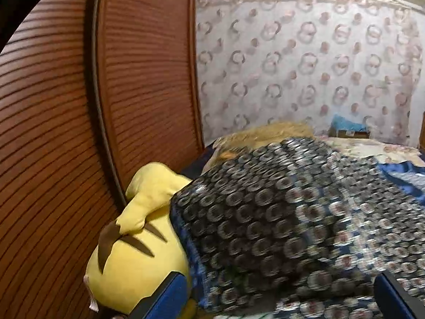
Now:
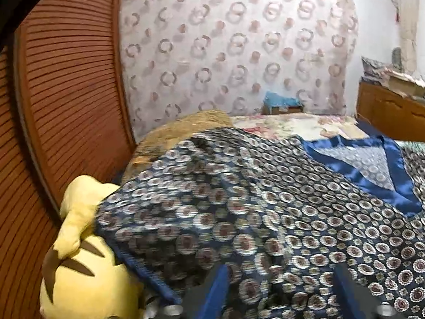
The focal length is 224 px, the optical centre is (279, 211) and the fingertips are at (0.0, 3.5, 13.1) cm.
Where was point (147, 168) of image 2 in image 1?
[232, 163]
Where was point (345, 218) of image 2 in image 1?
[415, 234]
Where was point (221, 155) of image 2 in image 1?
[310, 161]
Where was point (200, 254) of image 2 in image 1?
[287, 243]
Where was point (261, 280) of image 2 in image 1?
[346, 273]
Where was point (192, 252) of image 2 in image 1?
[279, 242]
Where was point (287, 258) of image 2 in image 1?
[368, 258]
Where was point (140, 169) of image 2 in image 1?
[225, 163]
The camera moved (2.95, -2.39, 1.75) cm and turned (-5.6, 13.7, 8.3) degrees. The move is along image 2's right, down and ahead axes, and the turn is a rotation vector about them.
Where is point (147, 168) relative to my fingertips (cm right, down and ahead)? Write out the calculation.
Same point in image 1: (232, 163)
Lens distortion: too large to triangulate
Depth ≈ 23.9 cm
Right of the camera ≈ -16.3 cm
Down from the camera ≈ -5.4 cm
Offset = (right, down, depth) − fingertips = (-16.3, -5.4, 23.9) − (0.0, 3.5, 13.1) = (-16.3, -8.9, 10.8) cm
Would closing now pinch that exact spot? no
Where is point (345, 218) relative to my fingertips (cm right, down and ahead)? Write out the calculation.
Same point in image 1: (415, 234)
Lens distortion: large, but it has little effect on this depth
Without the rotation = (415, 234) rotated by (5.6, -13.7, -8.3) degrees = (350, 197)
Shift in y = 197 − 218 = -21 px
Pixels from centre = 197 − 211 = -14 px
Depth = (focal length × move down − pixels from centre × move ahead) ÷ shift = (224 × (-2.39) − (-14) × 1.75) ÷ (-21) = (-535.36 − (-24.5)) ÷ (-21) = -510.86 ÷ (-21) = 24.3 cm
Right of the camera ≈ 7.4 cm
Down from the camera ≈ 0.7 cm
Offset = (right, down, depth) − fingertips = (7.4, 0.7, 24.3) − (0.0, 3.5, 13.1) = (7.4, -2.8, 11.2) cm
Would closing now pinch that exact spot? no
